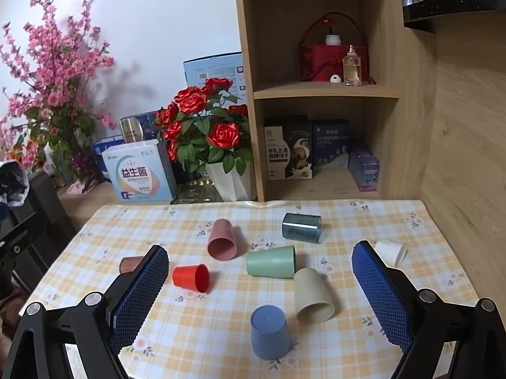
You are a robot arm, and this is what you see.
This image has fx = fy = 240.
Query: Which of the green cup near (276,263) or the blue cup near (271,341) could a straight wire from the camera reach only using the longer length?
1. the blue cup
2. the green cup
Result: 2
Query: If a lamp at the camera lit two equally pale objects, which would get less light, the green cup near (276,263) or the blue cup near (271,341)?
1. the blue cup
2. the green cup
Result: 2
